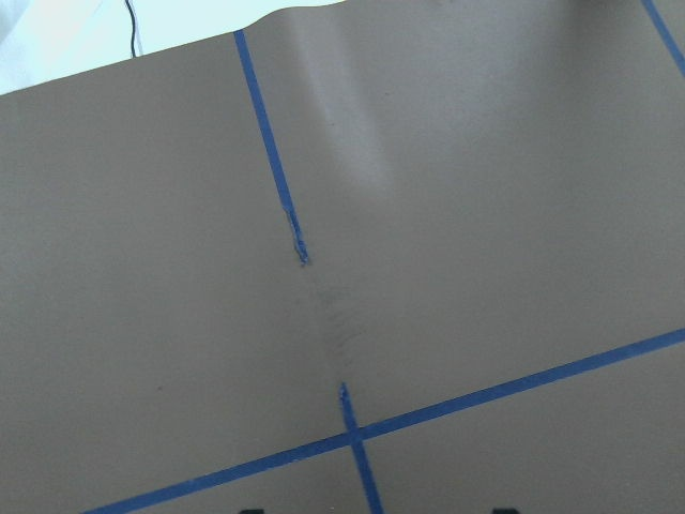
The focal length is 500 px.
Which is more close to camera, the point at (572, 465) or the point at (427, 213)? Use a full sentence.
Answer: From the camera's viewpoint, the closer of the point at (572, 465) and the point at (427, 213) is the point at (572, 465).
what is distance of the point at (163, 365) to the camera
Use a full sentence.
Answer: The camera sees the point at (163, 365) at a depth of 42.1 centimetres.
How far from the camera would you say the point at (106, 373) is? Tell me briefly.
Answer: The scene depth at the point at (106, 373) is 42.2 centimetres.
Camera-to-point at (428, 314) range? Use a full sentence.
Answer: From where the picture was taken, the point at (428, 314) is about 42.0 centimetres away.
